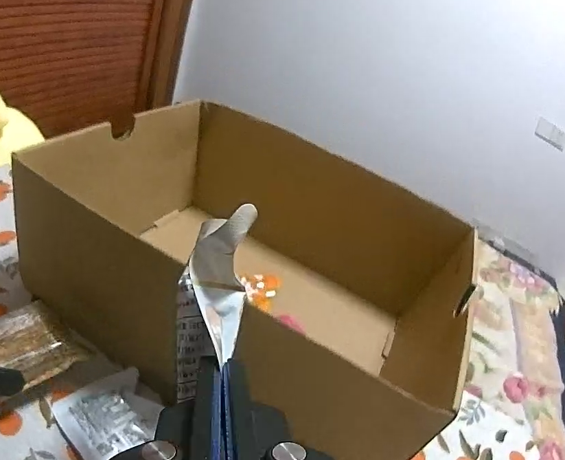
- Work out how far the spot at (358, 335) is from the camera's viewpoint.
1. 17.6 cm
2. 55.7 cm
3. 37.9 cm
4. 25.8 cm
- 3
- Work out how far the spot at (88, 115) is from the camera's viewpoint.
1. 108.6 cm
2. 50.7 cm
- 1
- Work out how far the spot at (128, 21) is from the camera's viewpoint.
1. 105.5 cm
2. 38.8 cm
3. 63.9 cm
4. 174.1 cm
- 1
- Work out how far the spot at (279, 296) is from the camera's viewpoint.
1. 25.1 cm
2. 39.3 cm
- 2
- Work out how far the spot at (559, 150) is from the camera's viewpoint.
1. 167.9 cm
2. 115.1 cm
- 1
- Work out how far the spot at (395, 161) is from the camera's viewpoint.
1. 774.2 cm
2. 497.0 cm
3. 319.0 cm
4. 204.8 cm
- 4
